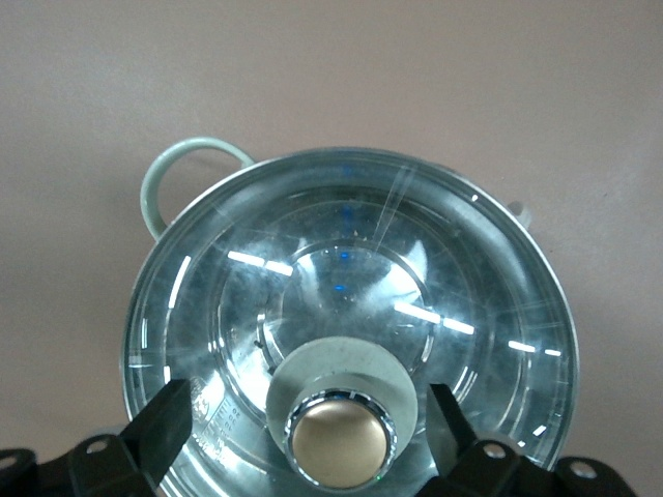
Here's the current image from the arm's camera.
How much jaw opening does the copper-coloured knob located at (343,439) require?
The physical width of the copper-coloured knob located at (343,439) comes out to 3.6 cm.
